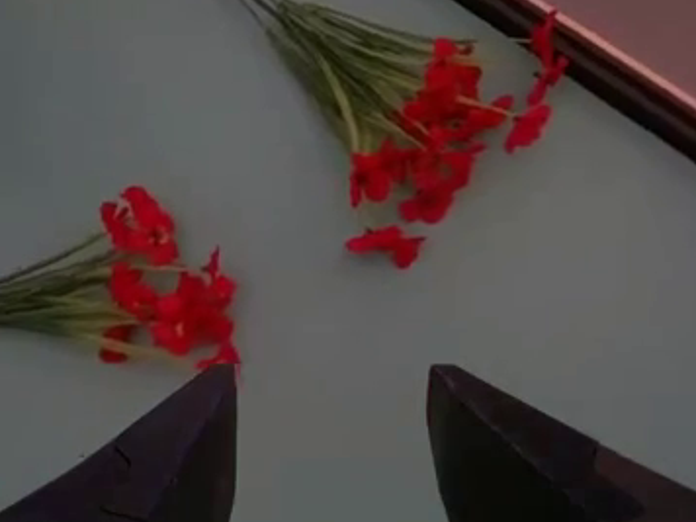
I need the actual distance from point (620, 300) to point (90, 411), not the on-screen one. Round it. approx. 33cm
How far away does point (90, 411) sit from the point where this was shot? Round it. approx. 37cm
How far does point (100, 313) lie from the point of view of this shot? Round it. approx. 38cm
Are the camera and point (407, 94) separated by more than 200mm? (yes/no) yes
